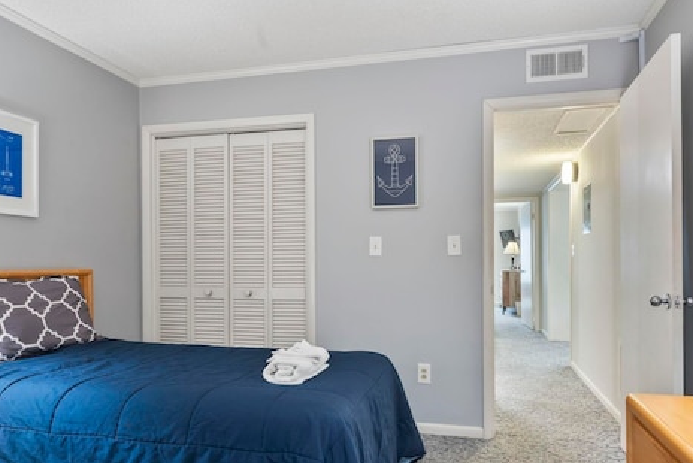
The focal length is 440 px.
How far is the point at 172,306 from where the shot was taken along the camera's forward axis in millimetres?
3427

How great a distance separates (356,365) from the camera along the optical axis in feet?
6.61

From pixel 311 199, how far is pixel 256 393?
172 centimetres

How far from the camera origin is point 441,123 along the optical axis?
2878mm

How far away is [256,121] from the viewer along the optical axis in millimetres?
3247

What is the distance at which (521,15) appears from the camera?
2.51 m

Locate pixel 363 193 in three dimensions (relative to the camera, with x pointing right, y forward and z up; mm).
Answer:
(126, 2995, 248)

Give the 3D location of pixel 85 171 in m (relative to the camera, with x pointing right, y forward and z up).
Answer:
(-1.71, 3.11, 0.39)

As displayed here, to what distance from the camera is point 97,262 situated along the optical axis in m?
3.14

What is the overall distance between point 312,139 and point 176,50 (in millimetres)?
1022

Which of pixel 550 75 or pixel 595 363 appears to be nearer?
pixel 550 75

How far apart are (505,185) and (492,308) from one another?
4.68m

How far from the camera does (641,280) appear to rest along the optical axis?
2.11 meters

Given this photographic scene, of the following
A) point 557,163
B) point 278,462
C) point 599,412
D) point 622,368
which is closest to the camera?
point 278,462

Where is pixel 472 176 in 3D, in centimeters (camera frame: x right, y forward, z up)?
(81, 279, 34)

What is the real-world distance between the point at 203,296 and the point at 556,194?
5.20 meters

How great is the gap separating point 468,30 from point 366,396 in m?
2.20

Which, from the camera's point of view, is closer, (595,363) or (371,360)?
(371,360)

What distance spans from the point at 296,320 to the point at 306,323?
0.36ft

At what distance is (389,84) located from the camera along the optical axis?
9.83 feet

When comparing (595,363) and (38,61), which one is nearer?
(38,61)

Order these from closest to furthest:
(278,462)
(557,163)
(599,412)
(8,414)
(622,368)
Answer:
(278,462) → (8,414) → (622,368) → (599,412) → (557,163)

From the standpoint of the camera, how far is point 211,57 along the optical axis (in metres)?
3.14
